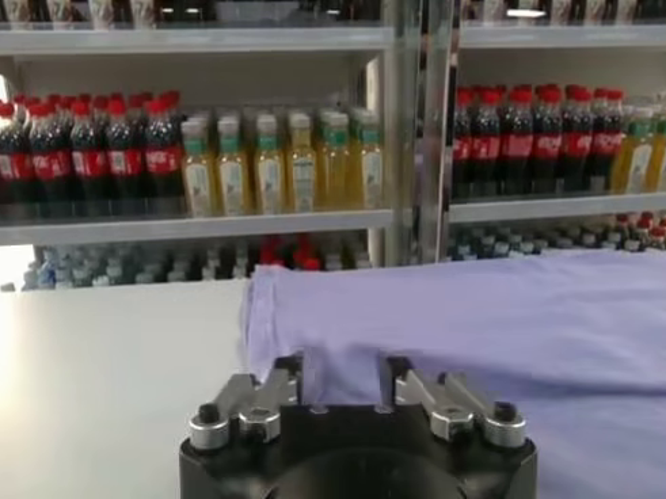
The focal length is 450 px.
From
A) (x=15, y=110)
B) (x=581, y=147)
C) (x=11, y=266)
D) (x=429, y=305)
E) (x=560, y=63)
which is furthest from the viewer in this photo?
(x=560, y=63)

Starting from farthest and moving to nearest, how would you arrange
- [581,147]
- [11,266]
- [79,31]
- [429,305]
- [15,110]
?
[11,266]
[581,147]
[15,110]
[79,31]
[429,305]

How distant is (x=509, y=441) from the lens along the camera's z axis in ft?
0.526

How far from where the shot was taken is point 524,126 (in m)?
0.967

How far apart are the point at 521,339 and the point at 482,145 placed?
733 mm

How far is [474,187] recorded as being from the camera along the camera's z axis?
39.18 inches

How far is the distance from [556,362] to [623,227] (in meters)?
1.165

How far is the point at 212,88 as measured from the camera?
1.149 m

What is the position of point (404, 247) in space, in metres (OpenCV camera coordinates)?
(0.146, -0.004, 0.926)

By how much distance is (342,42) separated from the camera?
2.816 feet

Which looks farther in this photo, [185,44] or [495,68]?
[495,68]

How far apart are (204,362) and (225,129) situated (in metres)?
0.687

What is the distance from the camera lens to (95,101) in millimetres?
938

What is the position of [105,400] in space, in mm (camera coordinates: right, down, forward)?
(-131, 87, 249)

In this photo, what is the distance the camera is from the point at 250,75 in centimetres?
115.2

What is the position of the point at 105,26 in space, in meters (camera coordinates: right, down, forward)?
(-0.424, -0.414, 0.815)

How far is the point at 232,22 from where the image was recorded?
0.855 metres

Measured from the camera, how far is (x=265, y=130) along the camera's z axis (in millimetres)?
893

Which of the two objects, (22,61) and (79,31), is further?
(22,61)

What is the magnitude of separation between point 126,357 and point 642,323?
1.197ft

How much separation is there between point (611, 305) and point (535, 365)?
4.90 inches

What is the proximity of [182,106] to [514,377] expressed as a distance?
42.22 inches

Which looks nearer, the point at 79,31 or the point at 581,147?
the point at 79,31
